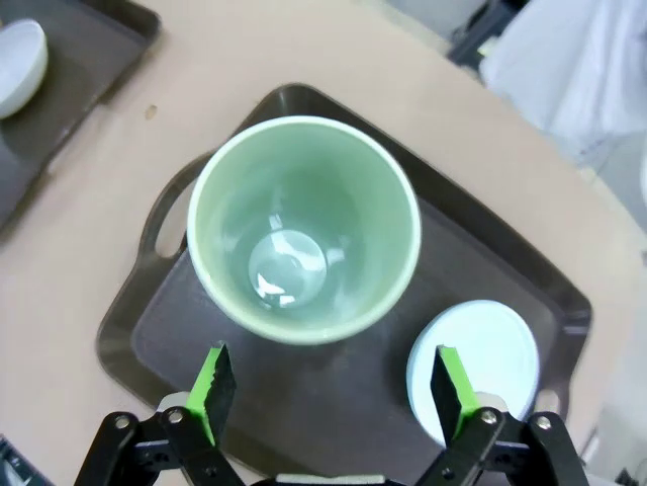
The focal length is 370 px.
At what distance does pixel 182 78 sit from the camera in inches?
12.17

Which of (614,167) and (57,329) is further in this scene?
(614,167)

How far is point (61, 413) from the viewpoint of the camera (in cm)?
26.7

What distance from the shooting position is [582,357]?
0.281 meters

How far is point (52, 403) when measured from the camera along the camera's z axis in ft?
0.881

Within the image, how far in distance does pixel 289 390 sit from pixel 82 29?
18.20 inches

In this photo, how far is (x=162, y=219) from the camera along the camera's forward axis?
293mm

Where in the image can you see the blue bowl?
[475, 368]

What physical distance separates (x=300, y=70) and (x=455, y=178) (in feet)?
0.566

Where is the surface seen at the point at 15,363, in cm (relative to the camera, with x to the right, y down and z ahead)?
(-30.2, 11.2, 27.2)

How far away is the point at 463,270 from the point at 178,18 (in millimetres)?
381

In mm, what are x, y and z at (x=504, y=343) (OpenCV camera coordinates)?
(150, 71, 258)

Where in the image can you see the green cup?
(304, 228)

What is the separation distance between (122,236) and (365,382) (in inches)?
9.34

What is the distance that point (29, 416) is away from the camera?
0.869ft

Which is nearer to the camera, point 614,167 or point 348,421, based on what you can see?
point 348,421

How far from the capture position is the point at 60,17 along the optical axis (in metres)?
0.329

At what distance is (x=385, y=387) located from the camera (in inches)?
10.88
